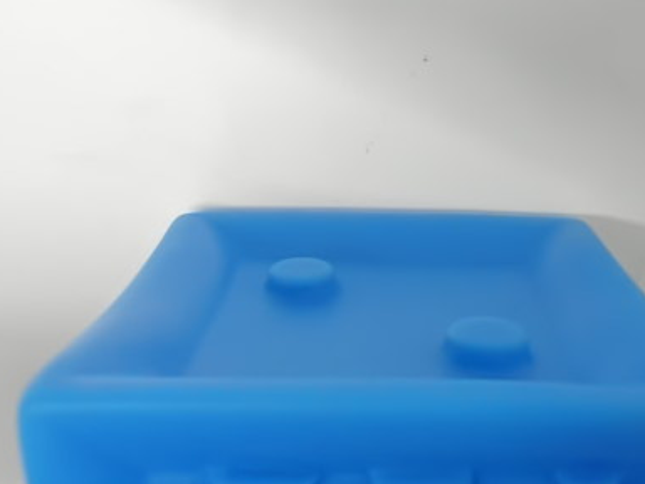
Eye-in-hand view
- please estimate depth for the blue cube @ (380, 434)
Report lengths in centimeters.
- 6.7 cm
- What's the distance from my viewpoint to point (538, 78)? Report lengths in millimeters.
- 107 mm
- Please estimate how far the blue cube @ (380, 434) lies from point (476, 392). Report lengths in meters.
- 0.008 m
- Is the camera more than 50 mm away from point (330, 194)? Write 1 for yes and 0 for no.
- 1
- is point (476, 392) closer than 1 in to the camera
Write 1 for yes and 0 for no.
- 0
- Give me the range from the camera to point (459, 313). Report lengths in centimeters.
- 8.6 cm
